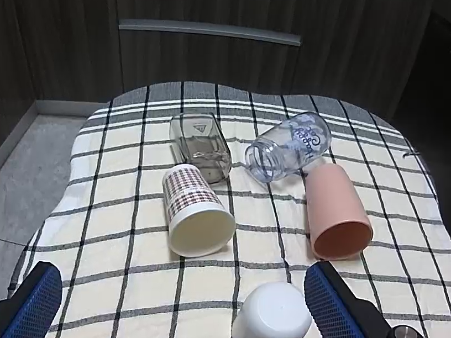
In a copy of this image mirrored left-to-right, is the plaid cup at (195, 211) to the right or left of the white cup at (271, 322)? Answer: right
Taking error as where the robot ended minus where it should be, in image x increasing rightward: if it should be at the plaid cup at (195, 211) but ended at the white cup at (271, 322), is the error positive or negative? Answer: positive
